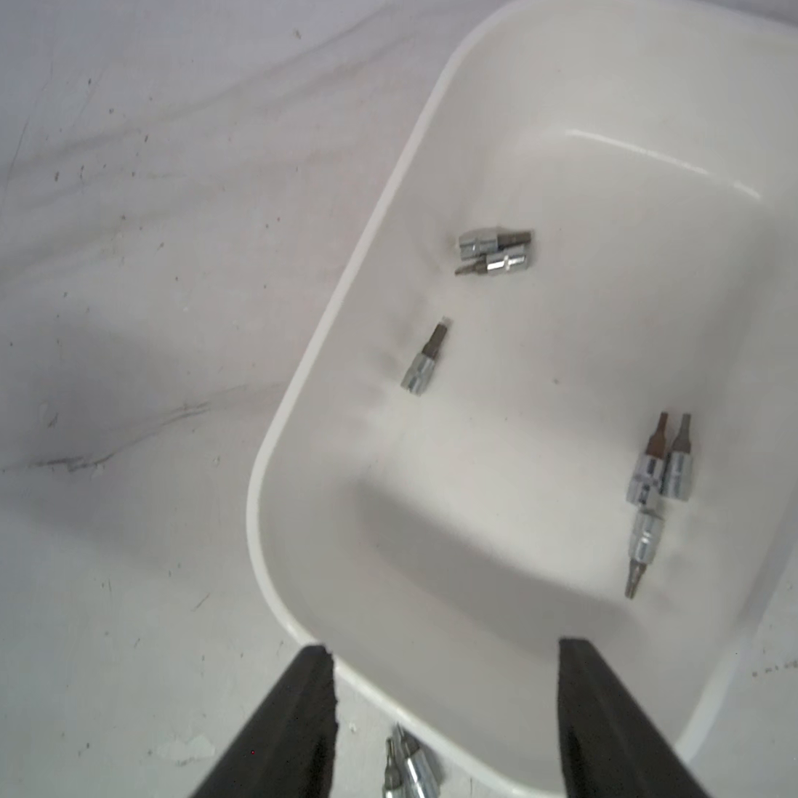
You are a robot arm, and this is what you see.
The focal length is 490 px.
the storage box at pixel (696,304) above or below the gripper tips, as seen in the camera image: Above
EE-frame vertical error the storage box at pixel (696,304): Up by 0.024 metres
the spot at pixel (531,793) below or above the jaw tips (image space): Below
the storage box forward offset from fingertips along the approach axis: 0.145 metres
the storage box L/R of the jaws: Right
